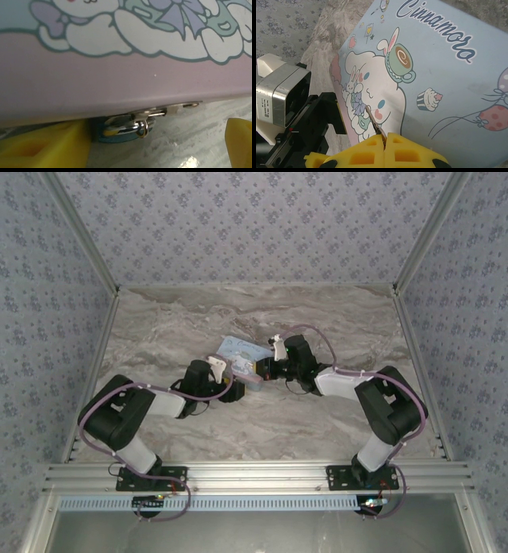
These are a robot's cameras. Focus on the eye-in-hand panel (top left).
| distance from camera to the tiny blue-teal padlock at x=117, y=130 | 90 mm |
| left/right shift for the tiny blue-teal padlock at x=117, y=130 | 17 mm to the left |
